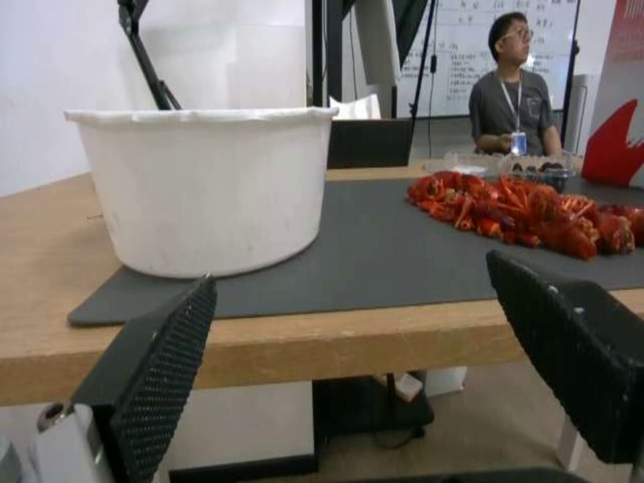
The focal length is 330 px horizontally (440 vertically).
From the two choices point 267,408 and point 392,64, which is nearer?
point 267,408

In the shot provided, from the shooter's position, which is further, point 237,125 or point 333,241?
point 333,241

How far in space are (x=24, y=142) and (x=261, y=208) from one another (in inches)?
32.98

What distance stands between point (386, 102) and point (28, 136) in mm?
2184

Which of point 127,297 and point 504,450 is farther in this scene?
point 504,450

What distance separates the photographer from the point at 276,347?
7.66 inches

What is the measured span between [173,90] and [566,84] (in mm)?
2935

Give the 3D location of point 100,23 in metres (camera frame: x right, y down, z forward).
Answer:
(-0.489, -0.370, 0.718)

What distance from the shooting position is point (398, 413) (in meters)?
1.168

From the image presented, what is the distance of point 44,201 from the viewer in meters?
0.504

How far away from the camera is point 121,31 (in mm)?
725

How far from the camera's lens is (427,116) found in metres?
2.552

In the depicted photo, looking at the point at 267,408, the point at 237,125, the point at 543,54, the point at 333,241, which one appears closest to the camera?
the point at 237,125

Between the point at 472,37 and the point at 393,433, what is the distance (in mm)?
2272

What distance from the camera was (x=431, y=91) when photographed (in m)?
2.516

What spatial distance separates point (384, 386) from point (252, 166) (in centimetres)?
116.9

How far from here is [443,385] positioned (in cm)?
131.5

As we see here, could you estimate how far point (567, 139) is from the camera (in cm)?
260.3

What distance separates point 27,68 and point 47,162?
155 mm

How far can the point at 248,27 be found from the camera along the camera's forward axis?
74.0 cm

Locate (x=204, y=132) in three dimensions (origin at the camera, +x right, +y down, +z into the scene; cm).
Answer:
(-8.1, -5.9, 22.8)

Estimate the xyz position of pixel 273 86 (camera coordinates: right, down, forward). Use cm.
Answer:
(-11.2, -27.9, 76.8)

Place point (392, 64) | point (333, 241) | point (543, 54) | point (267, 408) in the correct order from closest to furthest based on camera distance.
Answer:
point (333, 241) → point (267, 408) → point (392, 64) → point (543, 54)
